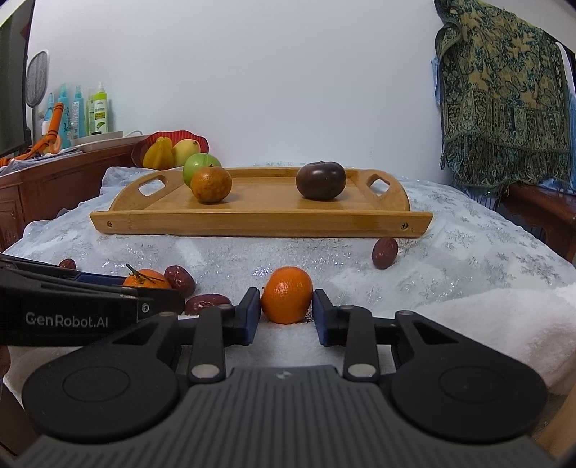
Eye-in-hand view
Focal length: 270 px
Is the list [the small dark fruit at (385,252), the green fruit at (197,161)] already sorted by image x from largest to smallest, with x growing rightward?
yes
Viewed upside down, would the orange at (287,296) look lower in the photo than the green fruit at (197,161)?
no
